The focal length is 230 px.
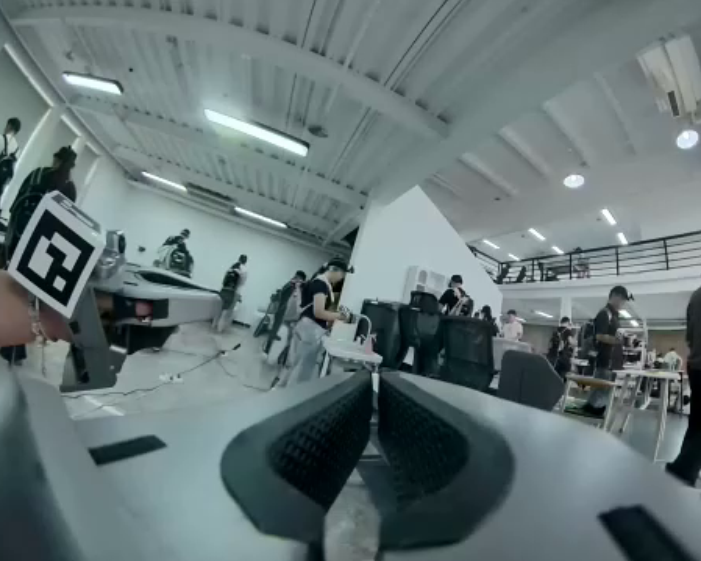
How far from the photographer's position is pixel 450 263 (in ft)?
14.457

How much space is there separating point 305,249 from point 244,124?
372.8 centimetres

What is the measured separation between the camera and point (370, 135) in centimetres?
214.1

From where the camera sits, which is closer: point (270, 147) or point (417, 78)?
point (417, 78)

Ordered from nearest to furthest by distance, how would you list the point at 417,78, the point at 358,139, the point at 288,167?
the point at 417,78
the point at 358,139
the point at 288,167

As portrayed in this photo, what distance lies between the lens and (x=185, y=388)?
198.4 cm

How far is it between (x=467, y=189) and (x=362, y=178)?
591.6cm

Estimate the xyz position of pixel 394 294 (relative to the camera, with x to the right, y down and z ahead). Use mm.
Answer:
(725, 243, 3898)

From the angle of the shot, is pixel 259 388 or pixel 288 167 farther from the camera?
pixel 288 167

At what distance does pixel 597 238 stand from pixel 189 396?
8.853 m

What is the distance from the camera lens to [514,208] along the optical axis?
21.139ft

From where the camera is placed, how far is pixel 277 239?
5.411 m

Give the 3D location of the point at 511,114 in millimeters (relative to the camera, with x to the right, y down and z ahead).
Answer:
(1080, -1114, 1146)

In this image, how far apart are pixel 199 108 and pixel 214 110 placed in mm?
781

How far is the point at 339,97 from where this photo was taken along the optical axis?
175.7 cm

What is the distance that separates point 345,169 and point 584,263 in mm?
6627

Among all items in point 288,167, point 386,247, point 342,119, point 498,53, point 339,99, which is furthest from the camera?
point 386,247

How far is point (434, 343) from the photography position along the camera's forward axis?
6.422 feet

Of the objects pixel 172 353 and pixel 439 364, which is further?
pixel 172 353

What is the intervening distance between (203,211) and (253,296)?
2255 mm

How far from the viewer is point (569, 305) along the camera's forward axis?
15.409 feet

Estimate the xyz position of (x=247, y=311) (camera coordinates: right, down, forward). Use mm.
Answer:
(-2316, 725, 5195)

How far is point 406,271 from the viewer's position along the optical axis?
4016 mm
